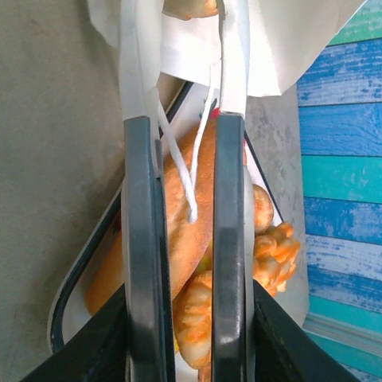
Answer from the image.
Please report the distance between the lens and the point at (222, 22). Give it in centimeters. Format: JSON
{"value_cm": 8.2}
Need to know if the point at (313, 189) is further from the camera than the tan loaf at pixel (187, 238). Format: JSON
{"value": true}
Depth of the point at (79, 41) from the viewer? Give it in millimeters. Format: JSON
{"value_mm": 187}
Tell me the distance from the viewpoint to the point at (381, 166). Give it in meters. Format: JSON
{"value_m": 0.546}
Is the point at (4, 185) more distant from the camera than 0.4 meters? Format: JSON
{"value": false}
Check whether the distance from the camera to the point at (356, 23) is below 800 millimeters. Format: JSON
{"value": true}
